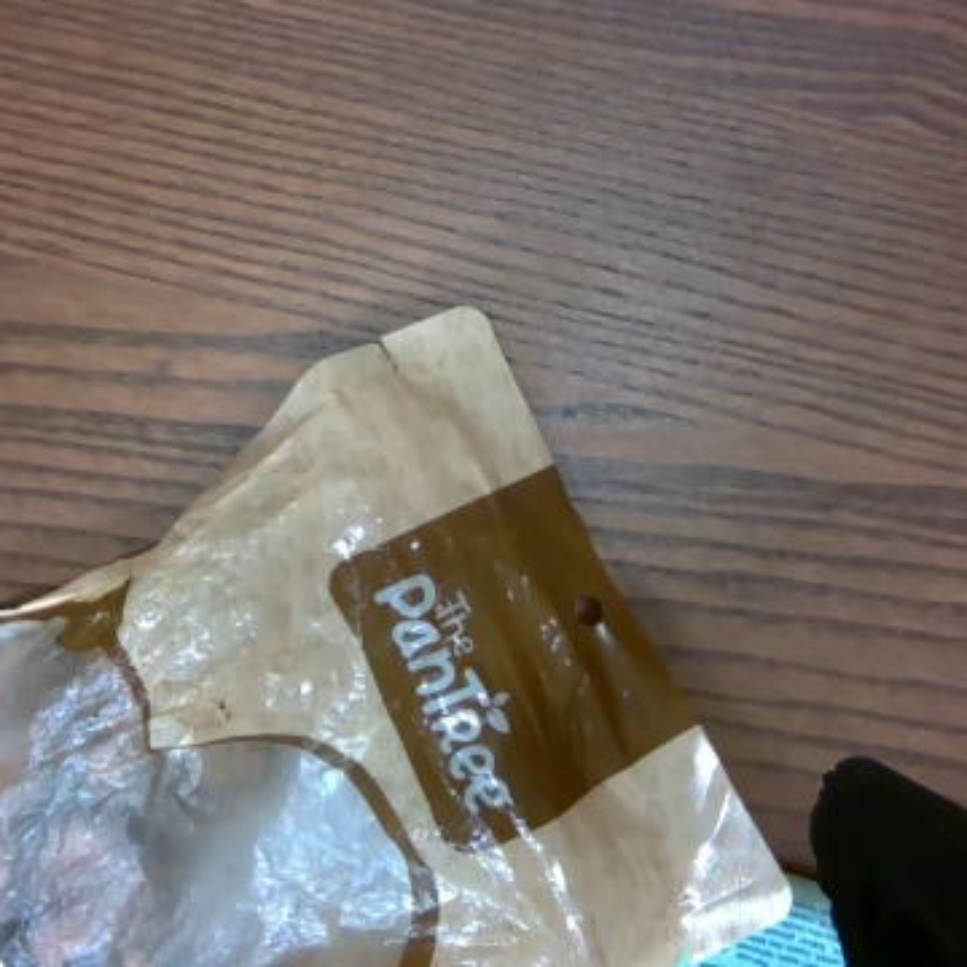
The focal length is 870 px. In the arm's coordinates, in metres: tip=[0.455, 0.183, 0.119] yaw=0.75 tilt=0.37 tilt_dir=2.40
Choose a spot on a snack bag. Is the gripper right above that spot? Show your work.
Snack bag: at (320, 748)
Going straight down, the gripper lands at: (415, 614)
Gap right in the image ~ -0.021 m
Gap up in the image ~ -0.031 m
Image right, in the arm's axes = (cos(yaw), sin(yaw)) = (cos(0.75), sin(0.75)) = (0.732, 0.682)
Image up, in the arm's axes = (-sin(yaw), cos(yaw)) = (-0.682, 0.732)
Move = gap right * image right + gap up * image up = -0.021 * (0.732, 0.682) + (-0.031) * (-0.682, 0.732) = (0.006, -0.037) m
Target = tip + move = (0.455, 0.183) + (0.006, -0.037) = (0.461, 0.146) m
Length of the move = sqrt(0.006**2 + (-0.037)**2) = 0.037 m
Lined up (within 0.02 m)? 0.037 >= 0.02, so no
